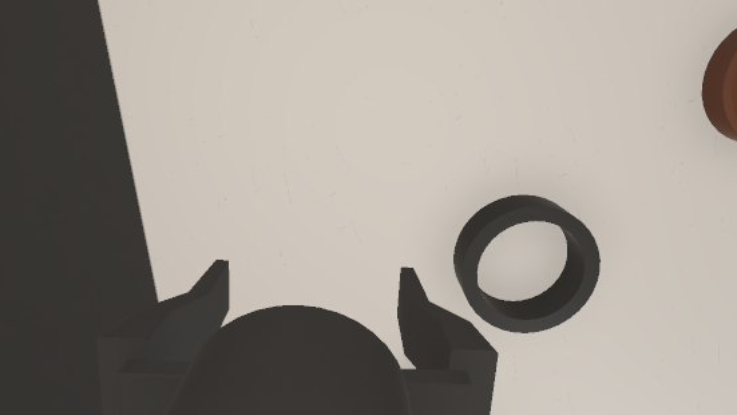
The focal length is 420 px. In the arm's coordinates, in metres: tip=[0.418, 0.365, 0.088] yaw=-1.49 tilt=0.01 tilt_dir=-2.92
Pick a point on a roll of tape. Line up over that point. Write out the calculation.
Roll of tape: pixel (549, 300)
Where the gripper would land: (329, 185)
Error right in the image: about 0.167 m
Error up in the image: about -0.080 m
Image right, in the arm's axes = (cos(yaw), sin(yaw)) = (cos(-1.49), sin(-1.49)) = (0.081, -0.997)
Image up, in the arm's axes = (-sin(yaw), cos(yaw)) = (0.997, 0.081)
Move = error right * image right + error up * image up = 0.167 * (0.081, -0.997) + (-0.080) * (0.997, 0.081) = (-0.066, -0.173) m
Goal = tip + move = (0.418, 0.365) + (-0.066, -0.173) = (0.352, 0.192) m
Distance to move = sqrt((-0.066)^2 + (-0.173)^2) = 0.185 m
Lined up before moving (within 0.02 m)? 0.185 >= 0.02, so no
